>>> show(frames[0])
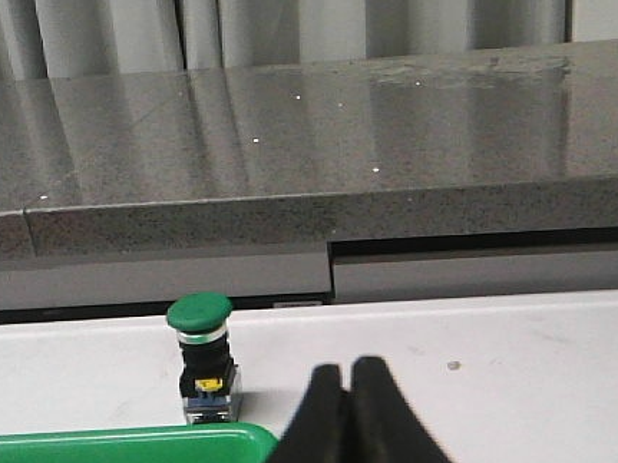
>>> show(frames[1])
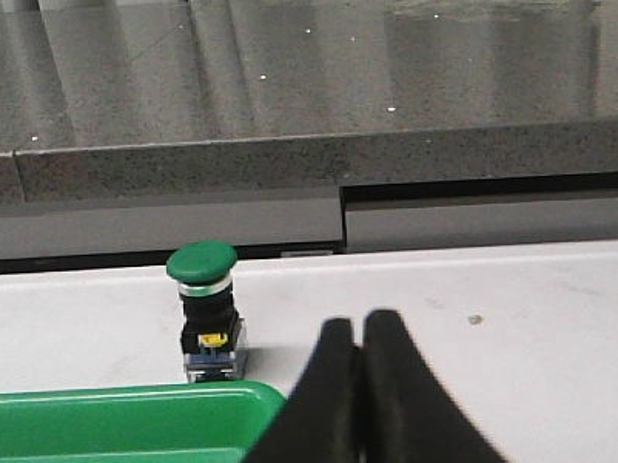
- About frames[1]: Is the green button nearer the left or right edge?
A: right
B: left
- B
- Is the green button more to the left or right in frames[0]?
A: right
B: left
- B
